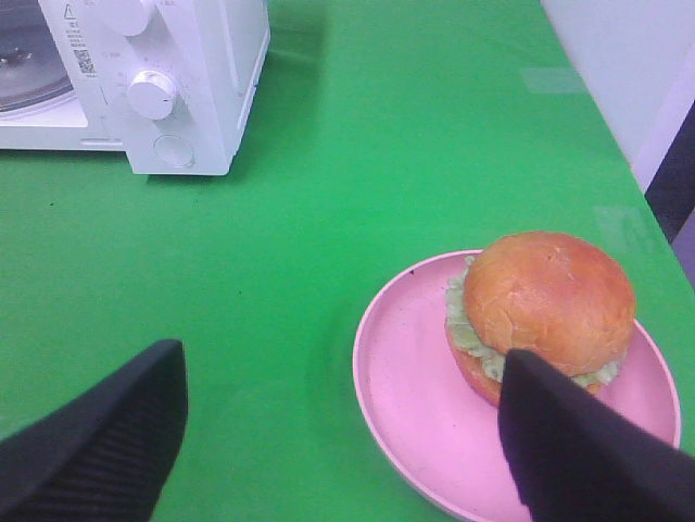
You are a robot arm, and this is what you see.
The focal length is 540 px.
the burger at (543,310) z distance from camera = 0.29m
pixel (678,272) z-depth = 0.44m
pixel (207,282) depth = 0.44m
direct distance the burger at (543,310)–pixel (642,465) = 0.22m
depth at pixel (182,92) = 0.45m
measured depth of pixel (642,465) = 0.08m
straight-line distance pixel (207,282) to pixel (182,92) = 0.16m
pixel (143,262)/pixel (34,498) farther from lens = pixel (143,262)
